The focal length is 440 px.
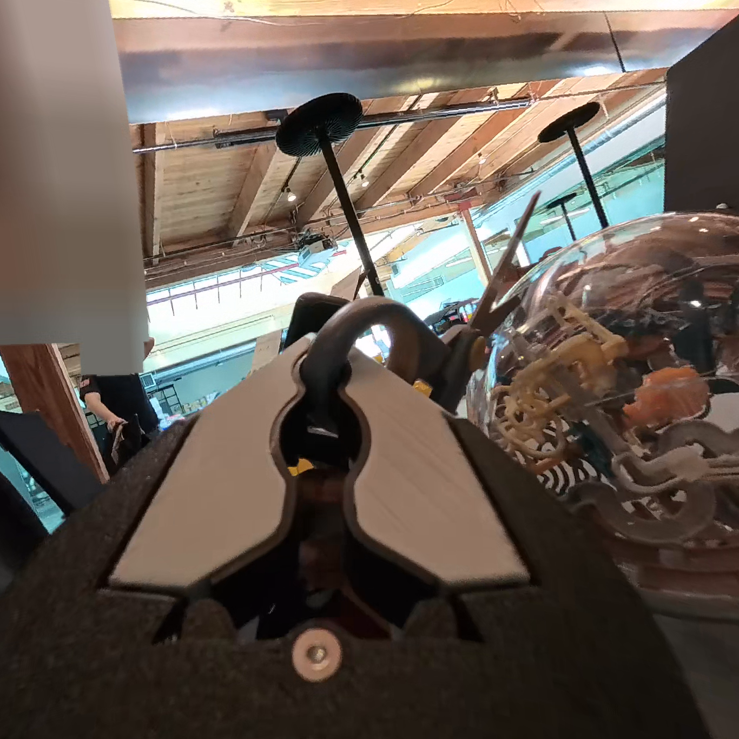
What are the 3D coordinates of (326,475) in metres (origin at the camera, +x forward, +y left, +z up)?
(0.215, 0.023, -0.053)

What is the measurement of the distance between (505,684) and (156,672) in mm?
40

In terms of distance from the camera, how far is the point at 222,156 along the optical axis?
465.1cm

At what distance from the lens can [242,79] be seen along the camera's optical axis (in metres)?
2.55

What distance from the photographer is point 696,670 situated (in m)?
0.20

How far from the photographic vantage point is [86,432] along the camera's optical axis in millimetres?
1696

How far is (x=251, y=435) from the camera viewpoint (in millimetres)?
89

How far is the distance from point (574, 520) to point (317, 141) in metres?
2.21

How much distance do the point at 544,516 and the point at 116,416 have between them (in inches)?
114.26

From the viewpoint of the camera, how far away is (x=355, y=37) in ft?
9.39

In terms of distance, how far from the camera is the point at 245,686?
4.7cm

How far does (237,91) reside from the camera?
2.57 meters

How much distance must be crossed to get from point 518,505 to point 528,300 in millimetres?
120

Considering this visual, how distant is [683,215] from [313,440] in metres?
0.17

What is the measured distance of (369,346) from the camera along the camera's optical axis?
551mm

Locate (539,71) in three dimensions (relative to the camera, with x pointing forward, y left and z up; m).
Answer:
(3.907, -1.395, 2.520)

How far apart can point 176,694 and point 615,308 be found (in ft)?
0.55

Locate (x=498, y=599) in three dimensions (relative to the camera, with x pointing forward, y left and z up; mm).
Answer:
(64, -18, -33)
